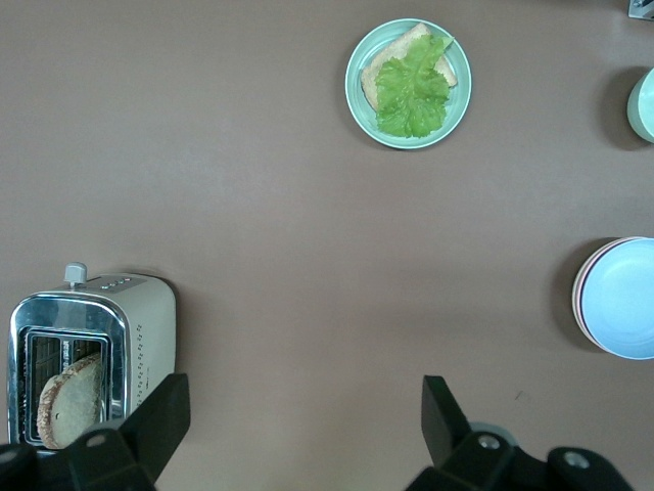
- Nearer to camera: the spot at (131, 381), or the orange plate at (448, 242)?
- No orange plate in view
- At which pixel can you see a blue plate, and how far away, in cm?
- (624, 297), 66.2 centimetres
